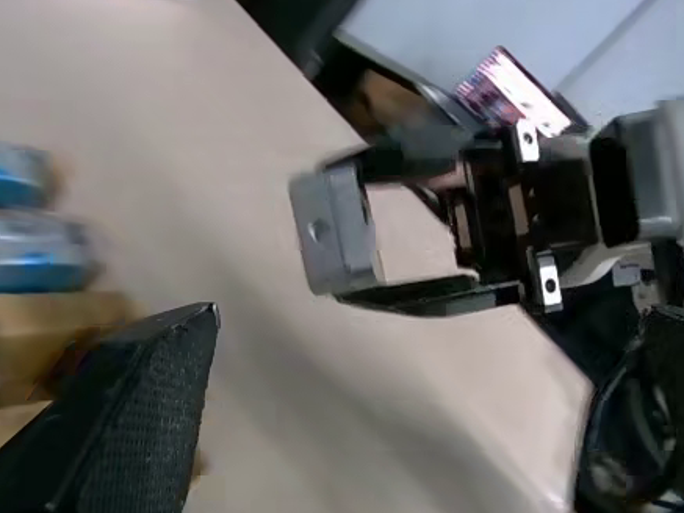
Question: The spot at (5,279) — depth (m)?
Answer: 0.223 metres

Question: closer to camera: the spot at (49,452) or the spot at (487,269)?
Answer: The spot at (49,452)

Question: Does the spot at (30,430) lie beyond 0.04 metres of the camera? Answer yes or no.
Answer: Yes

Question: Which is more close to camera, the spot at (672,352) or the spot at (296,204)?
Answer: The spot at (672,352)

